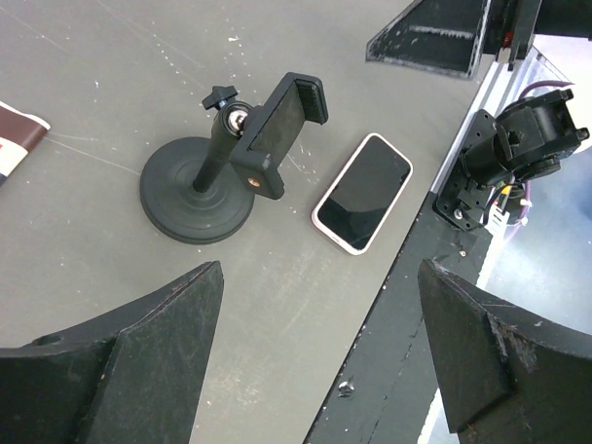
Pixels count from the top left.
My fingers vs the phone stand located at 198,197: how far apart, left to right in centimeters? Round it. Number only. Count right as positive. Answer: -12
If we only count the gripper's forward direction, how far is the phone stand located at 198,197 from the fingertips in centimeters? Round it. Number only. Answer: 18
